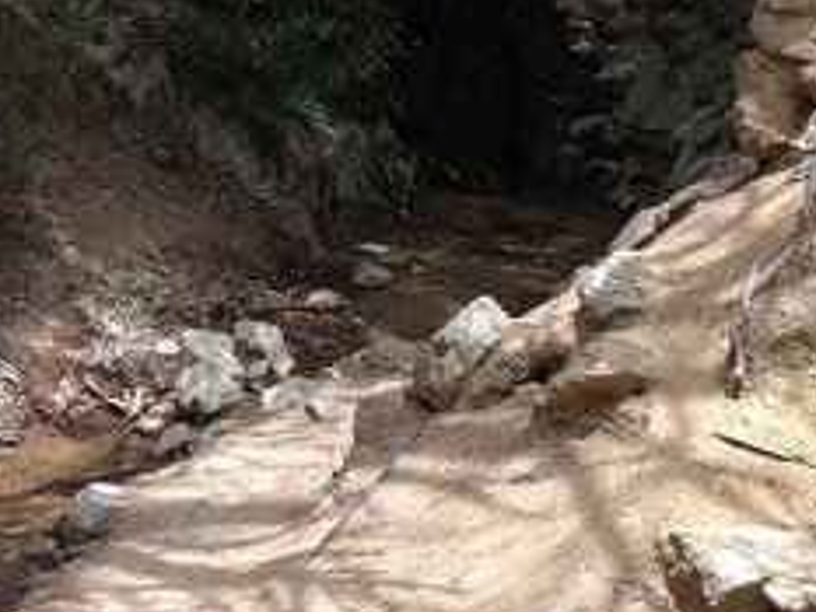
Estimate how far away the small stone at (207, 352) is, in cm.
802.3
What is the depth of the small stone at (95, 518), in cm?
574.2
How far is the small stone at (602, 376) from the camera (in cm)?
458.2
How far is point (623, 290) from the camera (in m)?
4.996
